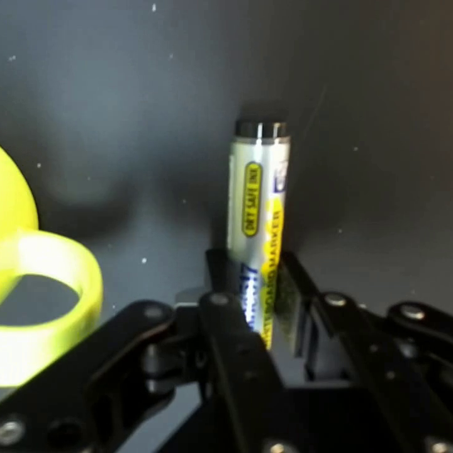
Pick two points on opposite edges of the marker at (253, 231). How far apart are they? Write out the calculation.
True size: about 1.8 cm
Opposite edges: (227, 230), (281, 234)
Size in the image = sqrt((281 - 227)^2 + (234 - 230)^2) = 54 px
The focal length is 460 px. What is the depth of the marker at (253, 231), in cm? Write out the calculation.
Depth = focal length * true size / size in the image = 460 * 1.8 / 54 = 15.3 cm
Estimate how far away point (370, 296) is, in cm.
18.2
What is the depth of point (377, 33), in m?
0.148
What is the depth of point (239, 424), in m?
0.074
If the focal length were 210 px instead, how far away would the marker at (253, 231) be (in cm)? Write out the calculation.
Depth = focal length * true size / size in the image = 210 * 1.8 / 54 = 7.0 cm
